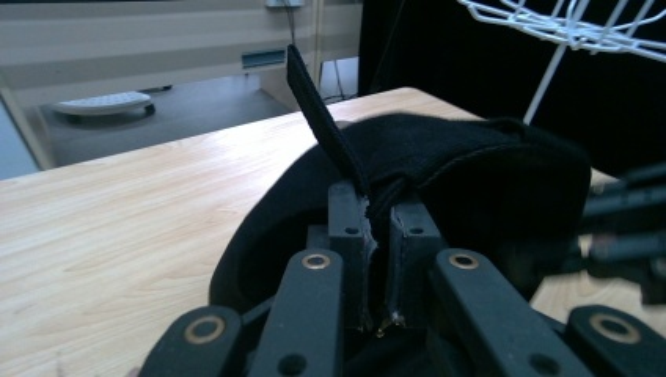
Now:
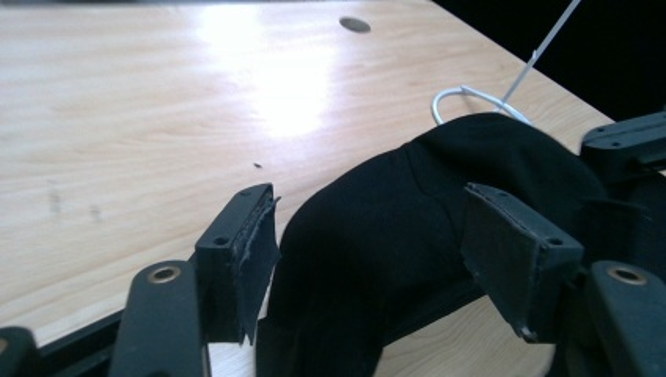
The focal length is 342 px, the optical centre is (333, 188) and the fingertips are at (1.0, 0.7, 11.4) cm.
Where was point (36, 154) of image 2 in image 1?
[46, 324]
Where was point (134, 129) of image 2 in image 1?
[139, 279]
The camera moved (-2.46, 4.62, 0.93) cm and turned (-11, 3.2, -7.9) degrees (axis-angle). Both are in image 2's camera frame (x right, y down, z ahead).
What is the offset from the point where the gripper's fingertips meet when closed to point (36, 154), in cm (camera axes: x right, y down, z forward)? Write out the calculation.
Match in image 1: (46, 324)
Lens distortion: small
With the camera's turn undone = (46, 324) rotated by (11, -3.2, 7.9) degrees = (14, 216)
Shift in y = 216 - 154 = 62 px
Pixels from centre = 216 - 188 = 28 px
Depth = (focal length * move down - pixels from centre * move ahead) / shift = (342 * 4.62 - 28 * 0.93) / 62 = (1580.04 - 26.04) / 62 = 1554 / 62 = 25.1 cm
Right of the camera ≈ -22.0 cm
Down from the camera ≈ -2.5 cm
From the fingertips = (right, down, depth) - fingertips = (-22.0, -2.5, 25.1) - (1.0, 0.7, 11.4) = (-23.0, -3.2, 13.7) cm
Would closing now pinch that exact spot? no
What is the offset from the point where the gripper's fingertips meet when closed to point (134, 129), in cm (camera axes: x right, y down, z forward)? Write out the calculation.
Match in image 1: (139, 279)
Lens distortion: small
With the camera's turn undone = (139, 279) rotated by (11, -3.2, 7.9) degrees = (112, 185)
Shift in y = 185 - 129 = 56 px
Pixels from centre = 185 - 188 = -3 px
Depth = (focal length * move down - pixels from centre * move ahead) / shift = (342 * 4.62 - (-3) * 0.93) / 56 = (1580.04 - (-2.79)) / 56 = 1582.83 / 56 = 28.3 cm
Right of the camera ≈ -16.7 cm
Down from the camera ≈ -4.9 cm
From the fingertips = (right, down, depth) - fingertips = (-16.7, -4.9, 28.3) - (1.0, 0.7, 11.4) = (-17.7, -5.6, 16.9) cm
Would closing now pinch that exact spot? no
